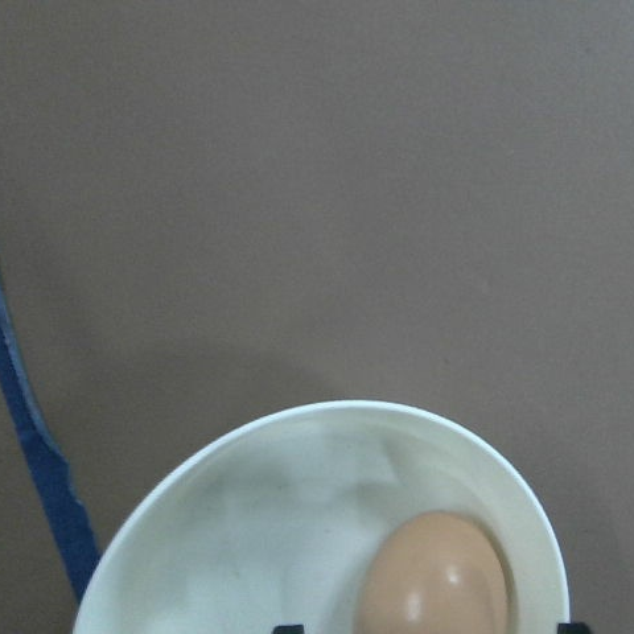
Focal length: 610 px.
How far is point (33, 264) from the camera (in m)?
0.170
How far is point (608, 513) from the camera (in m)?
0.223
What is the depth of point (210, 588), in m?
0.180
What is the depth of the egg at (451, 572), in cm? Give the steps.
Real size ≈ 4.0 cm
Edge pixels: (367, 572), (503, 572)
Size in pixels = 503 - 367 = 136 px
Depth = focal length × real size / size in pixels = 610 × 4.0 / 136 = 17.9 cm
